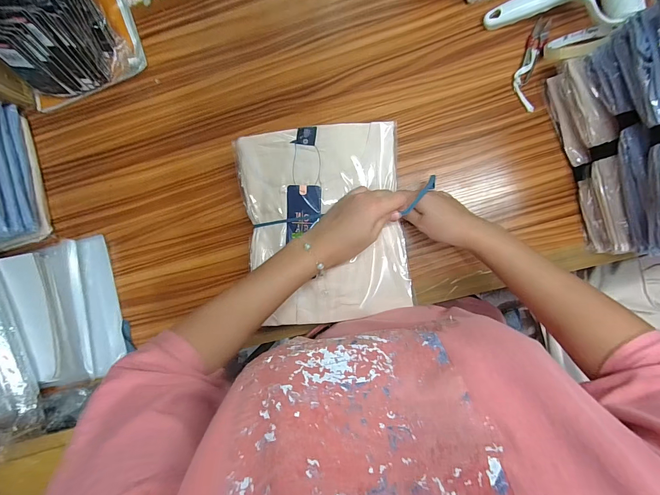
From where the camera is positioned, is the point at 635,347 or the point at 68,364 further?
the point at 68,364

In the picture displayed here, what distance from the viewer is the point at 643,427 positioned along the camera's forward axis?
221mm

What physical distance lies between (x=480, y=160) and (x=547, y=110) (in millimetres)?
114

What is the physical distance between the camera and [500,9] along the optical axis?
459 millimetres

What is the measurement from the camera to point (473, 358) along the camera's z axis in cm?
21.1

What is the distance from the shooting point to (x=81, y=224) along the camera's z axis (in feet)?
1.813

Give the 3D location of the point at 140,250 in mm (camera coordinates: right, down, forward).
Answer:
(-319, 5, 545)

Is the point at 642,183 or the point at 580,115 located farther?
the point at 580,115

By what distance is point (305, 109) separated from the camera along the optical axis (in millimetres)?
520

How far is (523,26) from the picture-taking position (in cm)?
47.5

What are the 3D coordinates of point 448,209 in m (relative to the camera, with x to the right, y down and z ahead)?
(0.145, -0.047, 0.398)

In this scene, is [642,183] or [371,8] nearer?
[642,183]

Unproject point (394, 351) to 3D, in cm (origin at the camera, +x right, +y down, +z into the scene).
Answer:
(4.6, 7.5, 23.4)

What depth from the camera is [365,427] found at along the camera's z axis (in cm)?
19.1

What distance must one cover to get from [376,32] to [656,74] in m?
0.347

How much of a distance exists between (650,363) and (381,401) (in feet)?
0.775

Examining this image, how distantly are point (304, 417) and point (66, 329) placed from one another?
55.8 centimetres

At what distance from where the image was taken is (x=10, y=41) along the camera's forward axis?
0.438 meters

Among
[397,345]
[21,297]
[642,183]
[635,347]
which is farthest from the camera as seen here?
[21,297]

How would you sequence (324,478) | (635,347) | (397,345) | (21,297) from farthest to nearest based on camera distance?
(21,297) → (635,347) → (397,345) → (324,478)

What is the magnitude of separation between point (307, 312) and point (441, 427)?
10.09 inches

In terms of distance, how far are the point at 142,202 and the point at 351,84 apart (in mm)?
395

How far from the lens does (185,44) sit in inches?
21.21
